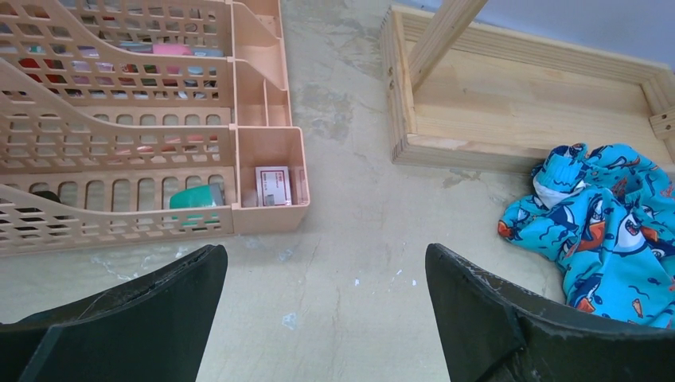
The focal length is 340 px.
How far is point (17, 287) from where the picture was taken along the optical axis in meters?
0.307

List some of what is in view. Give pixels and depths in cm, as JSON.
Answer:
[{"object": "shorts", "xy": [606, 230], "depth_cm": 43.2}]

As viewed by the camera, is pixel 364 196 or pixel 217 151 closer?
pixel 217 151

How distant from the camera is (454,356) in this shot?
0.366ft

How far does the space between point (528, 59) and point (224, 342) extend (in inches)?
25.16

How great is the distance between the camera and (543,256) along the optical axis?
0.469 m

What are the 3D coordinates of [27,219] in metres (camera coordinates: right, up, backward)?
(-0.249, -0.020, -0.267)

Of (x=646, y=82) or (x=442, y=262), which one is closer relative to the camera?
(x=442, y=262)

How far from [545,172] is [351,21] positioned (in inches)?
14.25

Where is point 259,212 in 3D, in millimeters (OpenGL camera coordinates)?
(-76, -17, -310)

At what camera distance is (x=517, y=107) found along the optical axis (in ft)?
1.829

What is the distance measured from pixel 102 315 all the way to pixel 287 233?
1.040ft

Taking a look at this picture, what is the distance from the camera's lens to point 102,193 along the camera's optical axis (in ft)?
1.153

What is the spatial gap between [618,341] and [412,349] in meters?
0.367

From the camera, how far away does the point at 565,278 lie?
0.444m

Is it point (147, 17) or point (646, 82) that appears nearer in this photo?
point (147, 17)

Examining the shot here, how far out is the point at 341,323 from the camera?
1.210 ft

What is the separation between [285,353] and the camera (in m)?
0.344
